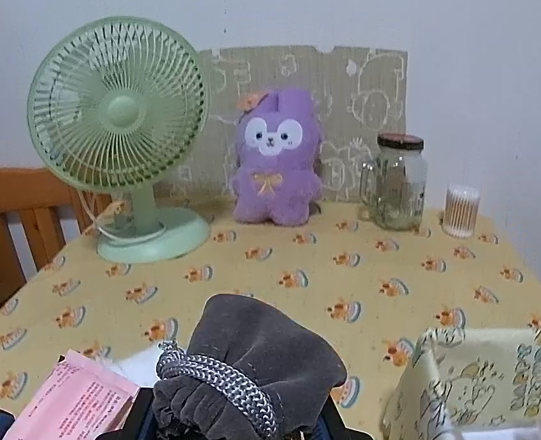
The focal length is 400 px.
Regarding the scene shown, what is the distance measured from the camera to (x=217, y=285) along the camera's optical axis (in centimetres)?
45.1

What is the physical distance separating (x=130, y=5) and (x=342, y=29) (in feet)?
1.190

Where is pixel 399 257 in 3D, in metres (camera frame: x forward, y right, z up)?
(0.505, 0.171, -0.045)

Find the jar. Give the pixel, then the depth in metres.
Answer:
(399, 182), 0.563 metres

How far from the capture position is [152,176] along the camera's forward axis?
0.476m

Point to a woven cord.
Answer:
(230,381)

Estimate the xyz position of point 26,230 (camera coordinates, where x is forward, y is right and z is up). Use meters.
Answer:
(0.766, -0.541, -0.002)

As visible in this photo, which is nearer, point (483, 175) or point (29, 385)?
point (29, 385)

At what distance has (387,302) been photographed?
41.0cm

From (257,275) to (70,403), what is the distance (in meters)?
0.359

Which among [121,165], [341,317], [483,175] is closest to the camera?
[341,317]

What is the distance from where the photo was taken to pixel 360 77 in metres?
0.627

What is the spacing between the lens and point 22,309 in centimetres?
41.0

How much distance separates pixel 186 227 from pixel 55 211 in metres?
0.378

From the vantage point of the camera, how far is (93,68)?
0.387 m

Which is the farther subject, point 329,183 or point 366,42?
point 329,183

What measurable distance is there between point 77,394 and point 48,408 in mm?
13

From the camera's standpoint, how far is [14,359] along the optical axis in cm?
32.3

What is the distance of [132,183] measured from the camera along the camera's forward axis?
18.37 inches
